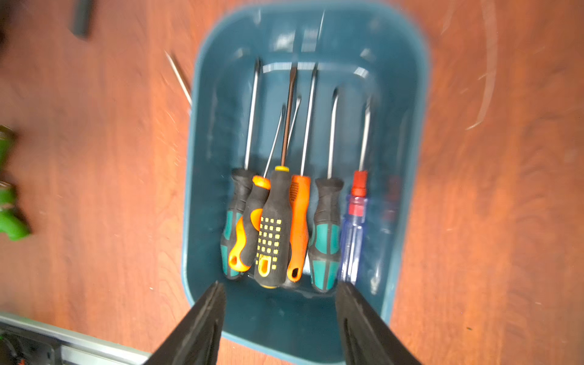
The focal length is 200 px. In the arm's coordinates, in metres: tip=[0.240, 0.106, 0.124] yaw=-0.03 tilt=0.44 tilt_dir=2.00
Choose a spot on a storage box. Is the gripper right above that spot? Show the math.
Storage box: pixel (202, 189)
Spot straight below the gripper: (306, 233)
Gap right in the picture ~ -0.091 m
Gap up in the picture ~ 0.036 m
Picture right, in the arm's axes = (cos(yaw), sin(yaw)) = (cos(-0.03), sin(-0.03)) = (1.000, -0.030)
Picture up, in the arm's axes = (-sin(yaw), cos(yaw)) = (0.030, 1.000)
Move = gap right * picture right + gap up * picture up = -0.091 * (1.000, -0.030) + 0.036 * (0.030, 1.000) = (-0.090, 0.039) m
Goal = tip + move = (0.240, 0.106) + (-0.090, 0.039) = (0.150, 0.145) m
Length of the move = sqrt((-0.090)**2 + 0.039**2) = 0.098 m
Lined up (within 0.02 m)? 0.098 >= 0.02, so no
